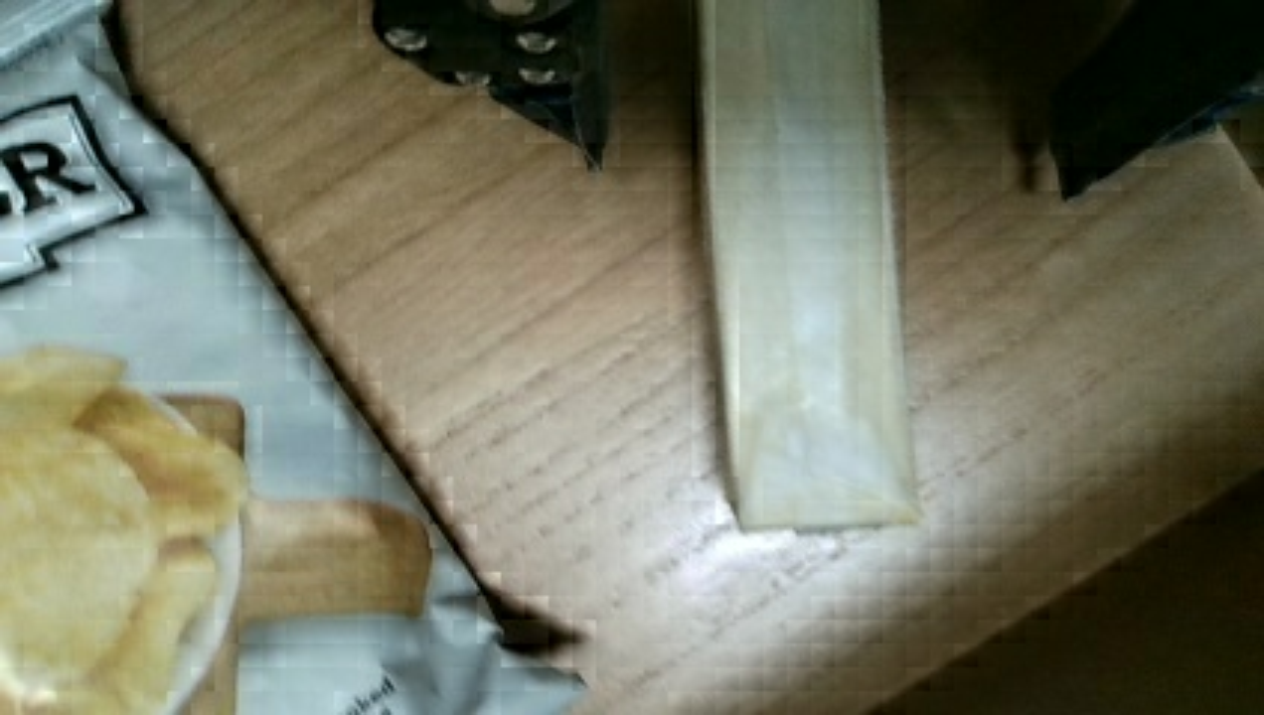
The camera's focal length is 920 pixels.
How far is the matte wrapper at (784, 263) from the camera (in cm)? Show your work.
Actual size ≈ 3.1 cm
Endpoints: (710, 269), (895, 255)
Apparent size = √((895 - 710)² + (269 - 255)²) = 186 px
Depth = focal length × actual size / apparent size = 920 × 3.1 / 186 = 15.3 cm
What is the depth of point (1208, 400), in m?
0.185
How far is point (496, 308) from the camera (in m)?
0.190
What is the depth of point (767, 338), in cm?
15.4
